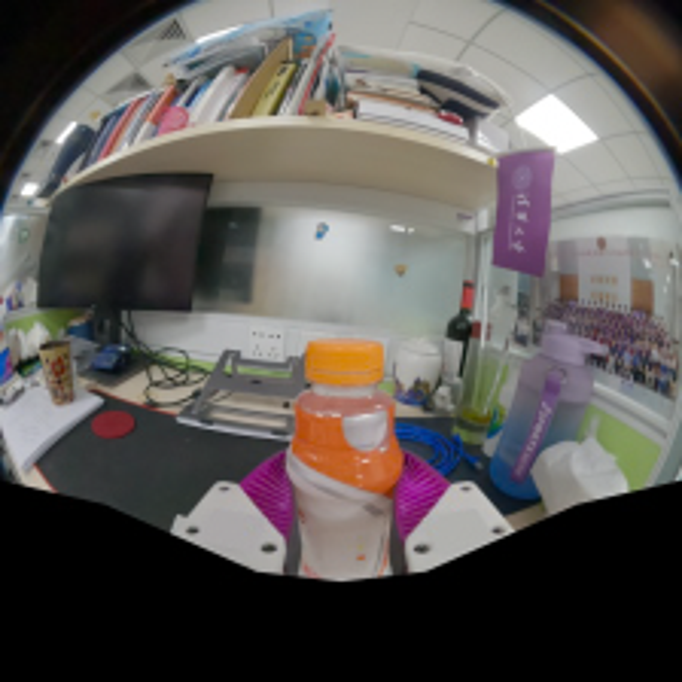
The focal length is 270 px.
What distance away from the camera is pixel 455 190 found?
457mm

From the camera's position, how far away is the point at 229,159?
0.39 meters

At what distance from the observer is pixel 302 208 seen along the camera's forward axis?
554 mm

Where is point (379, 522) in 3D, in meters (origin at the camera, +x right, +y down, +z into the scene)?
(0.017, 0.086, 0.102)

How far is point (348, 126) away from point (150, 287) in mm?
504

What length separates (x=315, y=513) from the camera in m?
0.10

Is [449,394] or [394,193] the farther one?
[394,193]

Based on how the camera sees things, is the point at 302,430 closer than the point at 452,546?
No

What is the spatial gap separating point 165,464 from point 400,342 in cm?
51.4

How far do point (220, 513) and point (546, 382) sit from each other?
0.30 m

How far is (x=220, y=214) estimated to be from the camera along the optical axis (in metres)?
0.54

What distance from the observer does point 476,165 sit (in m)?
0.33

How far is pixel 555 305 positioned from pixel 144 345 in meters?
0.89

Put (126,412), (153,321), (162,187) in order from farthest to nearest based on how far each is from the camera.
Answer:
(153,321), (162,187), (126,412)

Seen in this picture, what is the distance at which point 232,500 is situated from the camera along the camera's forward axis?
8.0cm

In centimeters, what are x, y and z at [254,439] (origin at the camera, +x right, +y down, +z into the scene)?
(-13.0, 14.8, 35.8)

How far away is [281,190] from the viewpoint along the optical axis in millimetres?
530

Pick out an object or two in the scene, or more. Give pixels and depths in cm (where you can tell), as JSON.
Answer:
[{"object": "monitor", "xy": [123, 245]}, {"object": "shelf", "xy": [275, 138], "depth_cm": 32.9}, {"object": "orange-capped bottle", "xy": [345, 458], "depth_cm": 9.5}, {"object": "dark bottle", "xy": [464, 330], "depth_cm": 53.3}, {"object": "purple cup", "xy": [549, 397], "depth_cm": 20.8}]
